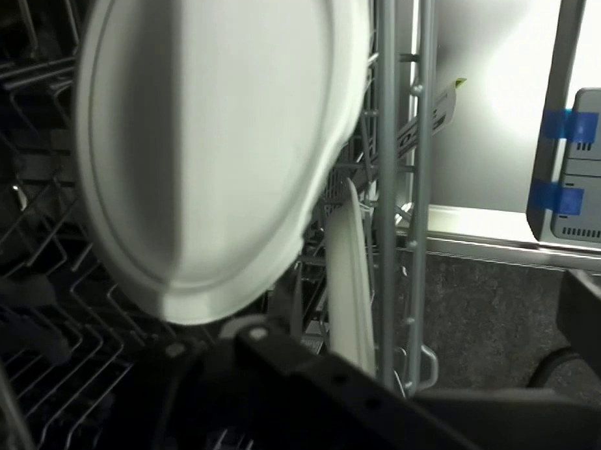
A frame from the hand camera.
Query: Give me the depth of point (140,184). (Unit: centimetres) Roughly is fine.
Result: about 23 cm
Query: Which is farther away in this picture, point (255,181) or the dishwasher rack at (387,187)?
Result: point (255,181)
Query: I want to know how far point (449,413) is from the camera. (Unit: centimetres) Roughly is fine.
Result: about 9 cm
Query: the depth at the lowered door at (487,174)? (Unit: centimetres) Roughly is fine.
Result: about 66 cm
Query: Which has more distance from the camera: the floor at (475,304) or the large white plate at (241,122)?
Result: the floor
Query: Please determine whether point (129,201) is closer to the camera than point (555,381).
Result: yes
Query: please estimate depth for point (207,189)
(Unit: centimetres) Roughly is fine.
Result: about 20 cm
Query: How distant is the dishwasher rack at (387,187) from the floor at (475,304)? (Unit: centimetres) Roughly is fine.
Result: about 89 cm
